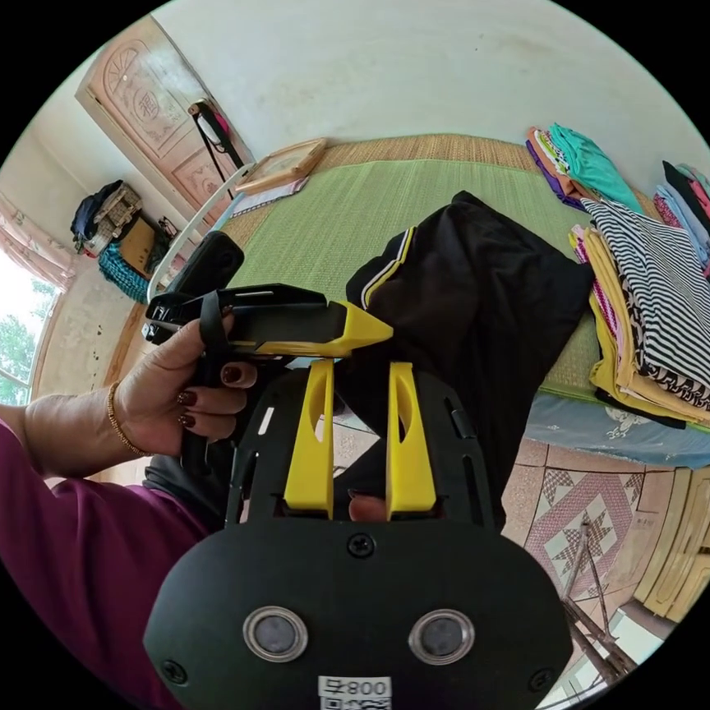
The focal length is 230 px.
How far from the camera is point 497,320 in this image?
0.287 m

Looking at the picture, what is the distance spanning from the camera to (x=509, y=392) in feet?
0.819

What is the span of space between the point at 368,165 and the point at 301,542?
86.9 centimetres

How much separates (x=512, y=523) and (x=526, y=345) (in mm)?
687

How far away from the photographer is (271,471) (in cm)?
6.5

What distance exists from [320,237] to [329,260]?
10.1 centimetres

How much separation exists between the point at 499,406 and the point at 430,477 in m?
0.240

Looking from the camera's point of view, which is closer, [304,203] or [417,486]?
[417,486]

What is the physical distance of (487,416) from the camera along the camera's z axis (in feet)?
0.803

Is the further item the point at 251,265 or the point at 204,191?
the point at 204,191

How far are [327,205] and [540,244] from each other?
0.535 meters

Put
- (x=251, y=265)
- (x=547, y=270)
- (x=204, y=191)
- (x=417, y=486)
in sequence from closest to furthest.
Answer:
(x=417, y=486)
(x=547, y=270)
(x=251, y=265)
(x=204, y=191)

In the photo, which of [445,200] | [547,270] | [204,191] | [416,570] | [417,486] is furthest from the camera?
[204,191]

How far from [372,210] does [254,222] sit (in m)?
0.423

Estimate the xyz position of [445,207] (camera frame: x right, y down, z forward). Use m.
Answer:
(0.178, -0.296, 0.387)

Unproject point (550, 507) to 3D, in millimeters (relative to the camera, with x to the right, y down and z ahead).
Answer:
(661, 507, 494)

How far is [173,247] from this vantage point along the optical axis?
66.3 cm

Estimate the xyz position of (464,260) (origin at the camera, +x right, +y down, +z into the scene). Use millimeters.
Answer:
(176, -156, 332)

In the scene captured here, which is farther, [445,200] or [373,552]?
[445,200]

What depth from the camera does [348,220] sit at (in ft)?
1.684

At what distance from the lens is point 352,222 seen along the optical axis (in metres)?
0.506

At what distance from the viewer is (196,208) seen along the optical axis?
1.350 m

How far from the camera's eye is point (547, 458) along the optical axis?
564mm
